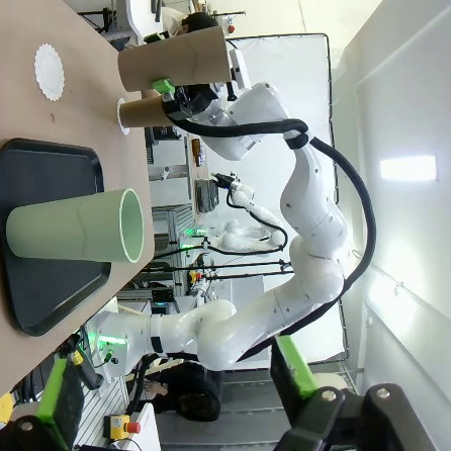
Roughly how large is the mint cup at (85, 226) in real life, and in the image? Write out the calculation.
Physical span ≈ 17.6 cm
Edge pixels: (6, 226), (143, 226)
Span in the image = 143 - 6 = 137 px
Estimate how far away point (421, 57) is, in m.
2.29
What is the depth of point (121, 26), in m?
1.16
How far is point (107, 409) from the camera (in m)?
1.00
